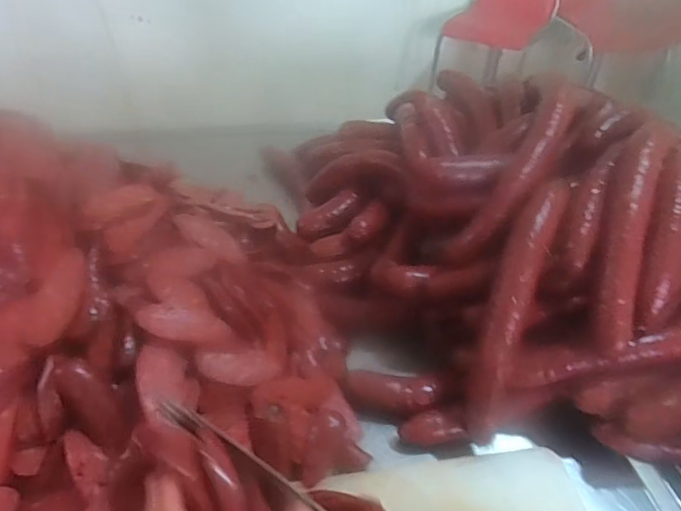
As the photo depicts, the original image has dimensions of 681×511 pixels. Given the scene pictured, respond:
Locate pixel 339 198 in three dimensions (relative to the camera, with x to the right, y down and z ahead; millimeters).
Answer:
(-1, -81, 703)

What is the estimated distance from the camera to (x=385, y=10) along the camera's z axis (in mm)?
2311

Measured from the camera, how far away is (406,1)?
2242 mm

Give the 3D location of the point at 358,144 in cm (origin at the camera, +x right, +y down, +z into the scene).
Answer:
(2.8, -16.7, 74.7)

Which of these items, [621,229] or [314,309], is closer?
[621,229]

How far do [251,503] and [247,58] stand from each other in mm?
2541

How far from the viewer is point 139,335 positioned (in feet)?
1.513

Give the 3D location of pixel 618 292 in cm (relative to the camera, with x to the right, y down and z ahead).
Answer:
(26.1, 3.4, 45.5)

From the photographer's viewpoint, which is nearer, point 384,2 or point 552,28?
point 552,28

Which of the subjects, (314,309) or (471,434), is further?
(314,309)

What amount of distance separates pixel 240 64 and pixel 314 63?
380mm

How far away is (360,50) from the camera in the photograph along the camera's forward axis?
2.440 meters

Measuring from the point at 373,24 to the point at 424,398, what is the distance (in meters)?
2.231

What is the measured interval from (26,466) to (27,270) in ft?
0.539

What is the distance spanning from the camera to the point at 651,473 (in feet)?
1.542

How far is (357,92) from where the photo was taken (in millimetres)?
2546

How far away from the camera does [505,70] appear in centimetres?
191.4

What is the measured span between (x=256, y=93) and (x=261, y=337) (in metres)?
2.311

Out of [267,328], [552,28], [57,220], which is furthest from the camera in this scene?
[552,28]

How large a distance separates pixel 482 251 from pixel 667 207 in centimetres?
17.7

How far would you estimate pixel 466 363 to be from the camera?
48.5cm

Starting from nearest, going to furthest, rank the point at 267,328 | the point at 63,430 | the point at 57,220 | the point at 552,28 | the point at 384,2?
the point at 63,430 < the point at 57,220 < the point at 267,328 < the point at 552,28 < the point at 384,2

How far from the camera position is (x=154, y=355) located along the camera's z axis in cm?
45.8
